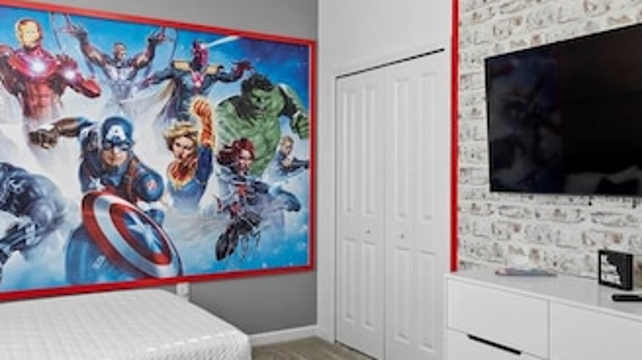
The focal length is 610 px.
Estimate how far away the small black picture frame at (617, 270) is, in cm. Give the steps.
Endpoints: (615, 250), (615, 289)
Actual span: about 15.8 cm
Apparent span = 289 - 250 = 39 px
Distance from the camera = focal length * actual span / apparent span = 610 * 15.8 / 39 = 247.1 cm
